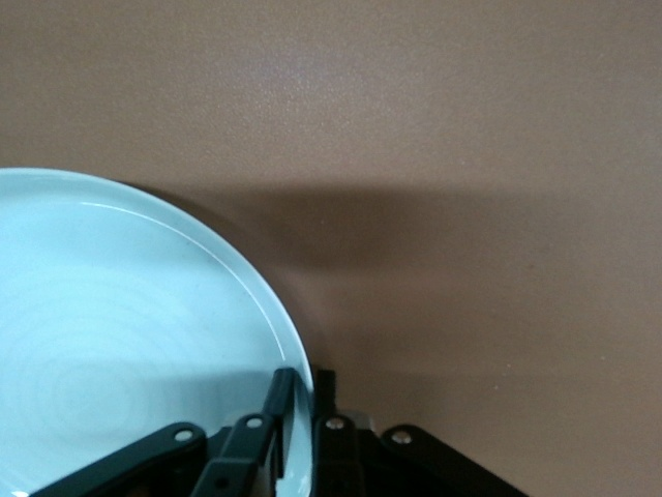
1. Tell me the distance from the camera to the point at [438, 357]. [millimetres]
158 mm
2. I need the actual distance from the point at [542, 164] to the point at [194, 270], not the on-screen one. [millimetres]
129 mm
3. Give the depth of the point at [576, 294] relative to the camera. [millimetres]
152 mm
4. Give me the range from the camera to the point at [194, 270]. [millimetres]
141 mm
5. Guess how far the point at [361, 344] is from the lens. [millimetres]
157 mm
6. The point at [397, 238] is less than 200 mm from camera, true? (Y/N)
Y
